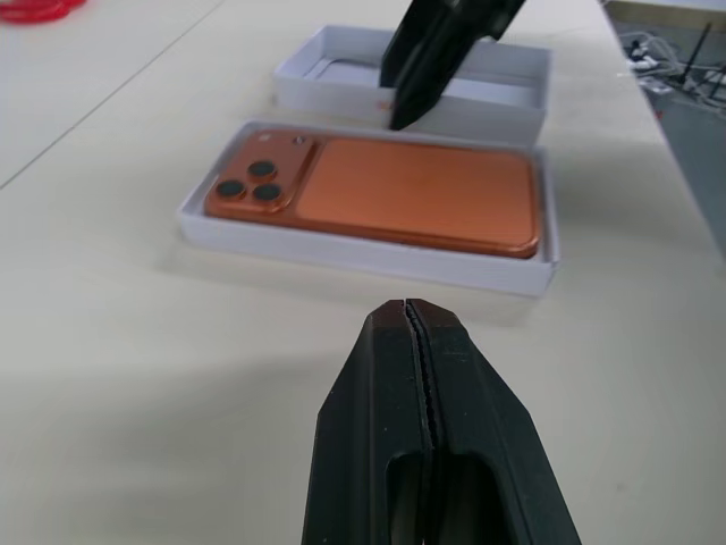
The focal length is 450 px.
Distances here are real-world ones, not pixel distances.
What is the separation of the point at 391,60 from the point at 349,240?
0.510 ft

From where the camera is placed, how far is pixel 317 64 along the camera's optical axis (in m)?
0.375

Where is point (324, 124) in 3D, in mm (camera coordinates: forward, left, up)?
(307, 26, 103)

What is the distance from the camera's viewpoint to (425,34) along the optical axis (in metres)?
0.250

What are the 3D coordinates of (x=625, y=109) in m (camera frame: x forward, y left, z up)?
(0.316, -0.188, 0.118)

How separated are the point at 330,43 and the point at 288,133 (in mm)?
179

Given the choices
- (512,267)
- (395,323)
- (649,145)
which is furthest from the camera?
(649,145)

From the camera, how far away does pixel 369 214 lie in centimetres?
20.0

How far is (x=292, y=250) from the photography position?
21.3 cm

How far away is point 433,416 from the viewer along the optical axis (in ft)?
0.202

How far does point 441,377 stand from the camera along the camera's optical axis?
0.066 metres

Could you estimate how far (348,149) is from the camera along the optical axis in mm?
234

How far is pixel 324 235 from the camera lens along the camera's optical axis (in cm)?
20.1

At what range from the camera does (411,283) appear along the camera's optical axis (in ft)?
0.685

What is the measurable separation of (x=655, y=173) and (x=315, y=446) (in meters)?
0.286

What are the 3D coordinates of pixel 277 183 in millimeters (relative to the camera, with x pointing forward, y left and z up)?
(215, 41, 44)

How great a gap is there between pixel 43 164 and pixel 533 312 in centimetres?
30.3

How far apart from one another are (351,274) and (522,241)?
0.078 metres

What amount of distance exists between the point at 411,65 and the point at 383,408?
0.241 meters

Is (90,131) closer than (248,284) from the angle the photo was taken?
No

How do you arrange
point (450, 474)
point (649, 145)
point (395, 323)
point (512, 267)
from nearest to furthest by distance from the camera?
point (450, 474) → point (395, 323) → point (512, 267) → point (649, 145)

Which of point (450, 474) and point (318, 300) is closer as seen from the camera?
point (450, 474)

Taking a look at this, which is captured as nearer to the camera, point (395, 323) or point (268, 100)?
point (395, 323)
